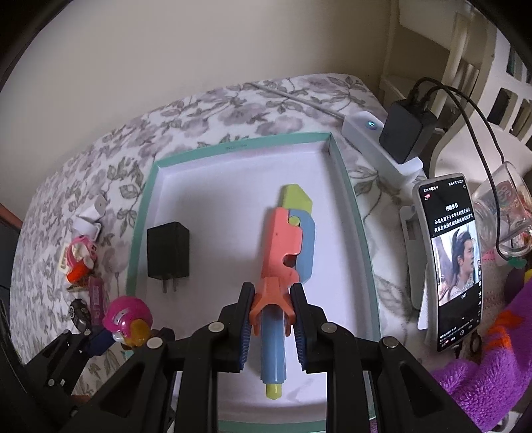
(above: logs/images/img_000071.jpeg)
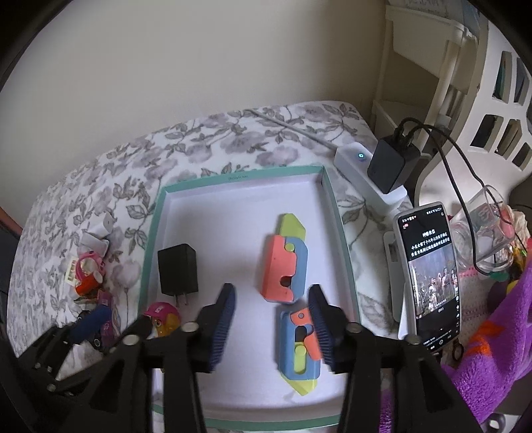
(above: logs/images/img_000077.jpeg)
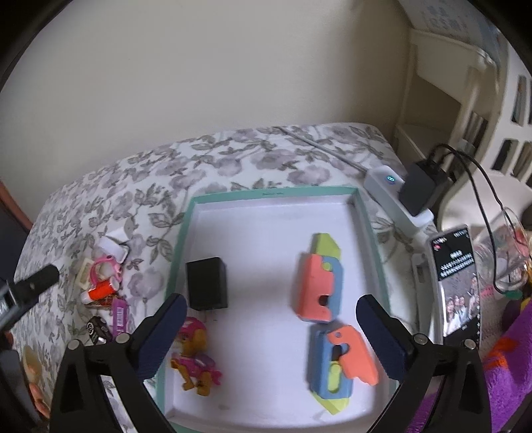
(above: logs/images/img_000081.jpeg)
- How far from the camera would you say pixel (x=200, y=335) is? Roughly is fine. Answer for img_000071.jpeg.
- 7 centimeters, roughly.
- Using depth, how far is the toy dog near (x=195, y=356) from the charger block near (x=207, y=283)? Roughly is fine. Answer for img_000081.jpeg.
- I'd say 8 centimeters.
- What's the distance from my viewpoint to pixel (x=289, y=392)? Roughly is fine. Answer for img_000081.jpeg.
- About 16 centimeters from the camera.
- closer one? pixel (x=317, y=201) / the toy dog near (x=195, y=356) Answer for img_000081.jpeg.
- Closer: the toy dog near (x=195, y=356)
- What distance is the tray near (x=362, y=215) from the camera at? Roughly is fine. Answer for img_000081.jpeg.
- The depth is 24 centimeters.
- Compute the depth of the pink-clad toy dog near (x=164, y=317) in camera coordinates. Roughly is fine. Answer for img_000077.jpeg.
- The pink-clad toy dog near (x=164, y=317) sits about 17 centimeters away.
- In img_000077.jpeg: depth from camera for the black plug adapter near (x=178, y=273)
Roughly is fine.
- About 20 centimeters from the camera.
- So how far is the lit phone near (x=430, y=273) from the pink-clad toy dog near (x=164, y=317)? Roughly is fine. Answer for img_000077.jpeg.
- It comes to 27 centimeters.
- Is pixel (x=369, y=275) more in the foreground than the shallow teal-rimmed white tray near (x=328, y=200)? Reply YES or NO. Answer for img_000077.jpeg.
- YES
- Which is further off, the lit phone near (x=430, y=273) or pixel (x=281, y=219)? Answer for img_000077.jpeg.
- Farther: pixel (x=281, y=219)
